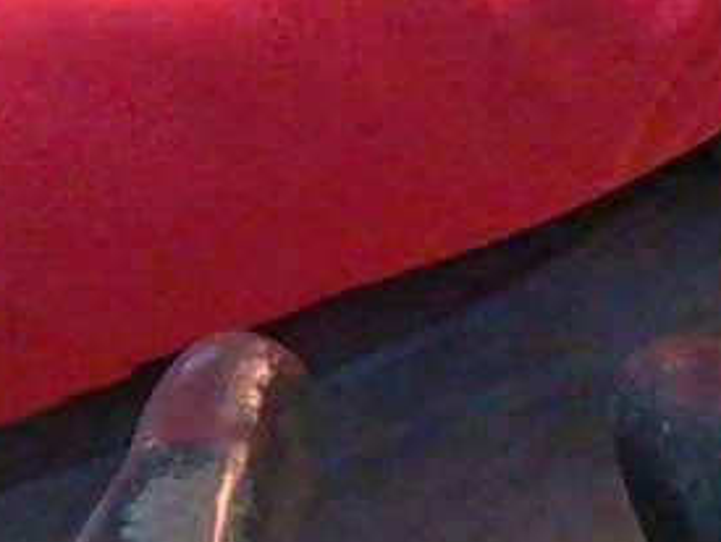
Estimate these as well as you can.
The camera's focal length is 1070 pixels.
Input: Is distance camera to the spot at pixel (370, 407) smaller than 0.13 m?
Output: no
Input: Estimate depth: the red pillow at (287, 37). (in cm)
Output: 22.9 cm
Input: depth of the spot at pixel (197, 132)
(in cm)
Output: 22.9 cm
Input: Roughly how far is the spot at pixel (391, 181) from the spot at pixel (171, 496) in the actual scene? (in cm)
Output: 18.5 cm
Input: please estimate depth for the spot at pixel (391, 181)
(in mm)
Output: 248 mm
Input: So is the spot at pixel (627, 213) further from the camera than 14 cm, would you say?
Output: yes
